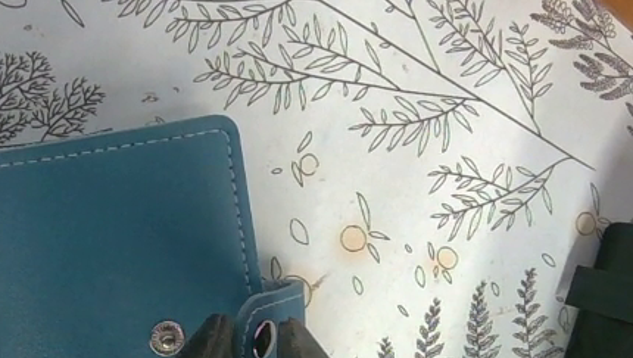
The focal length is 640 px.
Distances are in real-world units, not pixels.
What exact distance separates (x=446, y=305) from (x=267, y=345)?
0.235 feet

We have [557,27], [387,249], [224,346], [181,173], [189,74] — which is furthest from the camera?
[557,27]

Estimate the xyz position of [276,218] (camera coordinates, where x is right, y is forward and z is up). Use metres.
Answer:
(-0.012, 0.183, -0.012)

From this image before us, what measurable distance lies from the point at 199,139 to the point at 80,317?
51 mm

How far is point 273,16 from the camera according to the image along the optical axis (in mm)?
181

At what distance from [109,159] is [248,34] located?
0.056 meters

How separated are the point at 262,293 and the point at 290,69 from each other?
64 millimetres

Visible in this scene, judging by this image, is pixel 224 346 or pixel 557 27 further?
pixel 557 27

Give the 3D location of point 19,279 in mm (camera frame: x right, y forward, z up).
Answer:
(-68, 139, -23)

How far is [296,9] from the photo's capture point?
0.184m

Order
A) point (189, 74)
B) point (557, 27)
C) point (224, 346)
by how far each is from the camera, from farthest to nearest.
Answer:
point (557, 27) → point (189, 74) → point (224, 346)

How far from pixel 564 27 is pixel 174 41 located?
0.418 feet

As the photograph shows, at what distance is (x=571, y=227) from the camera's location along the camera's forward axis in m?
0.225

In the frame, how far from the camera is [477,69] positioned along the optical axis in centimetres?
20.7

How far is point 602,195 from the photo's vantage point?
0.230 metres

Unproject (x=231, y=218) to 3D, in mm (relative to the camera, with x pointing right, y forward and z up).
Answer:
(-21, 154, -10)

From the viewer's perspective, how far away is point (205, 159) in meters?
0.151

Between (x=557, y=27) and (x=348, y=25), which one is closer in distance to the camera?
(x=348, y=25)

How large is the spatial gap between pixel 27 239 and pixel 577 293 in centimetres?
17.3

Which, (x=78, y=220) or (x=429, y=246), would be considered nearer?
(x=78, y=220)

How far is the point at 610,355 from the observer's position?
0.689ft

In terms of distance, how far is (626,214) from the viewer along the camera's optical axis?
0.770ft

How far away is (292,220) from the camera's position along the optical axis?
18.5 cm
